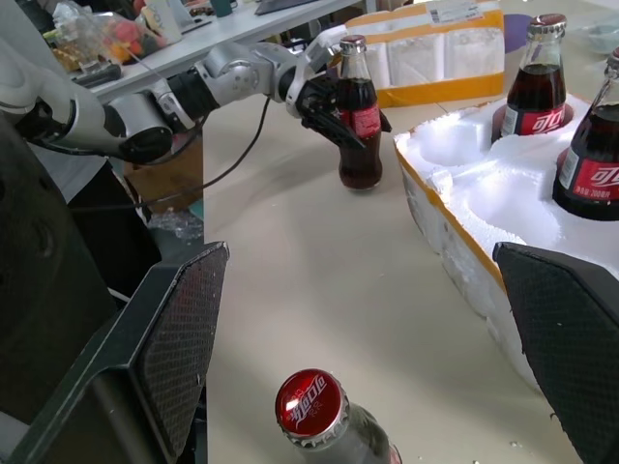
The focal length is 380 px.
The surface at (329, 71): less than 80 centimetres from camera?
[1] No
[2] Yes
2

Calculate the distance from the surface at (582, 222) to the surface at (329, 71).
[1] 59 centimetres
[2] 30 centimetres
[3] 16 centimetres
2

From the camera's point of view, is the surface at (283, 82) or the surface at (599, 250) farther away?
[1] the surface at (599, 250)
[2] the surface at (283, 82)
2

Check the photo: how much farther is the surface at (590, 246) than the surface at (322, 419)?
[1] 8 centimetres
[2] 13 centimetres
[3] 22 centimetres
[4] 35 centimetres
2

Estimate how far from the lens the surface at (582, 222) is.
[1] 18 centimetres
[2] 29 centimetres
2

